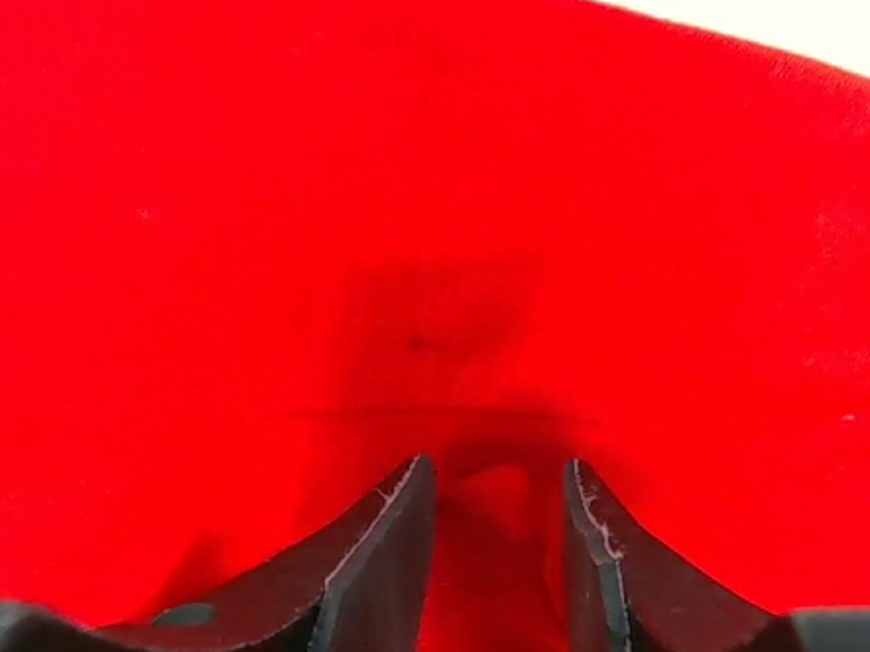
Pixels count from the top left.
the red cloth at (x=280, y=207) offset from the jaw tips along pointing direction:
3 cm
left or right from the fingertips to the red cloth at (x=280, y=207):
left
